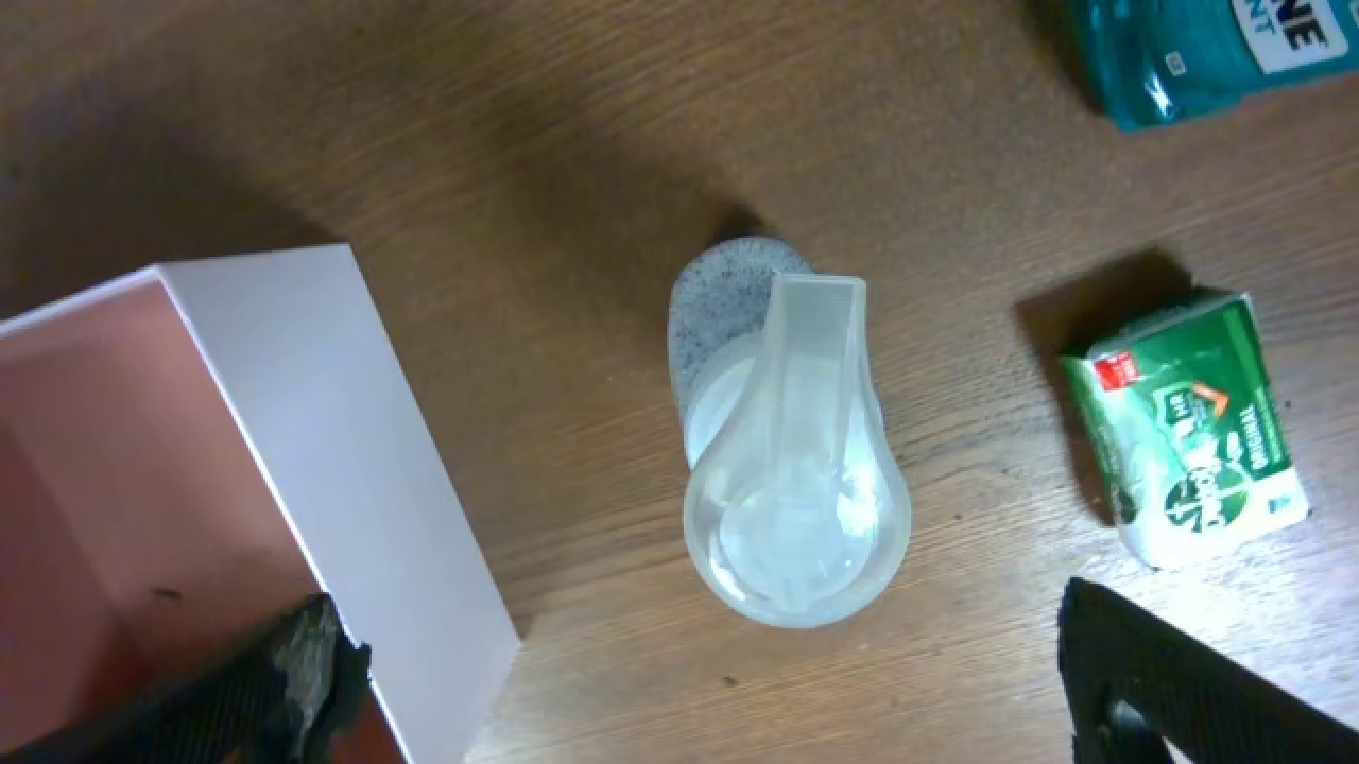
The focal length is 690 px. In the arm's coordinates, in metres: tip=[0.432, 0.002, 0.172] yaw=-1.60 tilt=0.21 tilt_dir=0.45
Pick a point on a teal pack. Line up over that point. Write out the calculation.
Teal pack: at (1181, 54)
Where the gripper would land: (683, 572)
Error right in the image ~ 0.123 m
Error up in the image ~ 0.099 m
Image right, in the arm's axes = (cos(yaw), sin(yaw)) = (cos(-1.60), sin(-1.60)) = (-0.029, -1.000)
Image up, in the arm's axes = (-sin(yaw), cos(yaw)) = (1.000, -0.029)
Move = error right * image right + error up * image up = 0.123 * (-0.029, -1.000) + 0.099 * (1.000, -0.029) = (0.095, -0.126) m
Goal = tip + move = (0.432, 0.002) + (0.095, -0.126) = (0.527, -0.124) m
Length of the move = sqrt(0.095**2 + (-0.126)**2) = 0.158 m
Lined up to begin with (within 0.02 m)? 0.158 >= 0.02, so no
